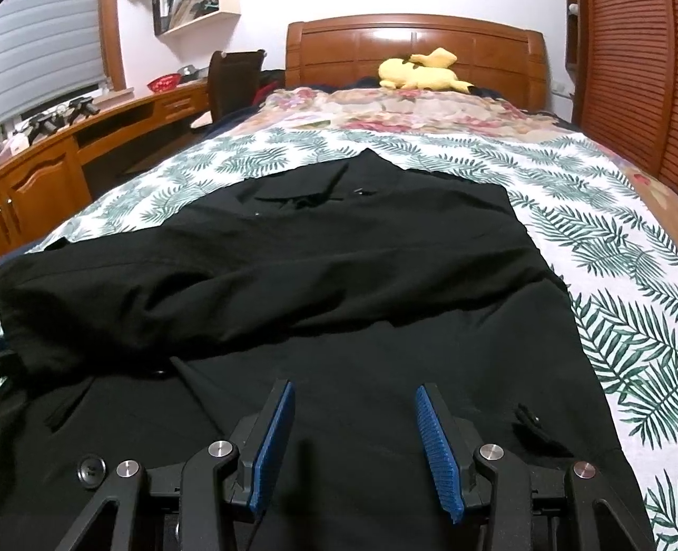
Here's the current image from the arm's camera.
> Can you see the whole black coat? Yes or no?
yes
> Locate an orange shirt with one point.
can't see any orange shirt
> In this photo, does point (192, 163) lie less than 66in from the point the shot was taken from? Yes or no?
yes
